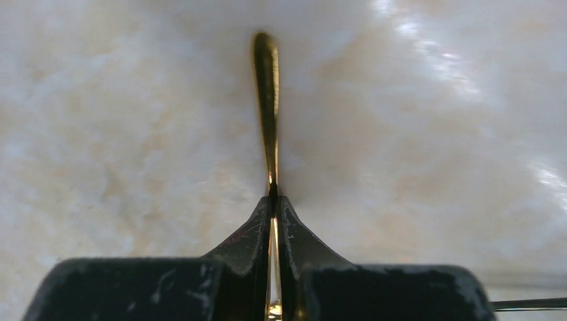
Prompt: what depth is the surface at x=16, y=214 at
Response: About 18.0 centimetres

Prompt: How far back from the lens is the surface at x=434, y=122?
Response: About 12.0 centimetres

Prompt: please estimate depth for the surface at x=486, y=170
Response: About 12.6 centimetres

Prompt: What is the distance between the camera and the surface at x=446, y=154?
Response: About 12.5 centimetres

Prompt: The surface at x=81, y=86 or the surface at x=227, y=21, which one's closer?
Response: The surface at x=227, y=21

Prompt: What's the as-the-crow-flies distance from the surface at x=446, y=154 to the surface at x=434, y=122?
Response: About 1.6 centimetres

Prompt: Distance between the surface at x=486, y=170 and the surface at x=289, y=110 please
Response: About 9.0 centimetres

